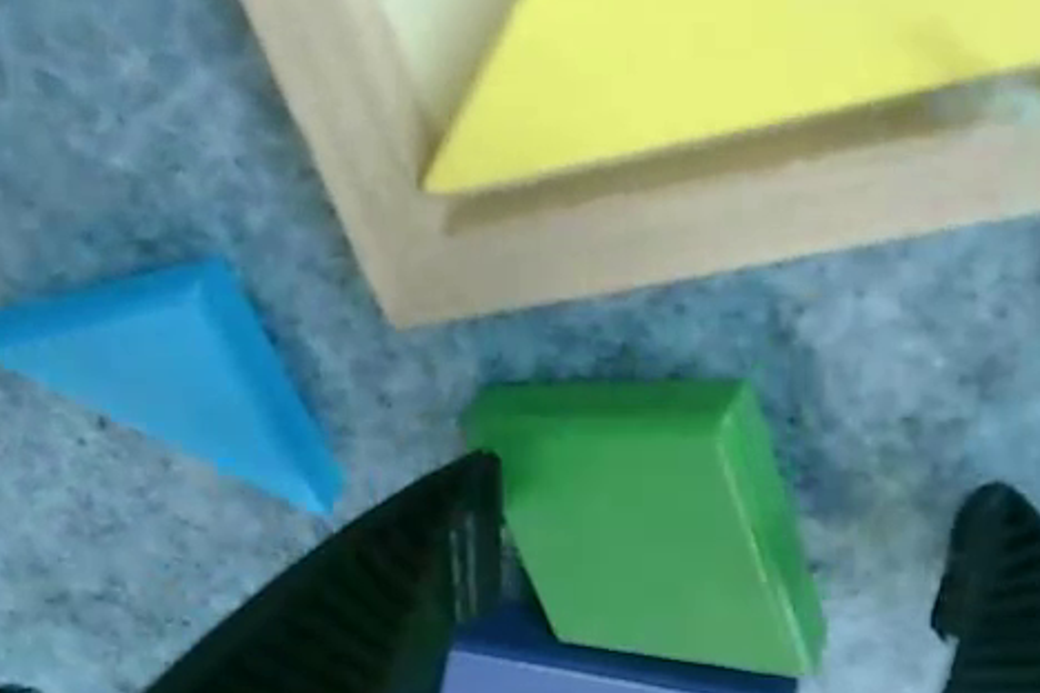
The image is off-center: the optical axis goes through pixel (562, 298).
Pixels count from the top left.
What are the camera-frame x, y, z coordinates of the green square, in millimetres? The axes are x right, y down, z forward. Answer: (10, 24, 112)
What are the camera-frame x, y, z coordinates of the blue triangle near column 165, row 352, in millimetres? The axes are x right, y down, z forward. Answer: (-44, 6, 112)
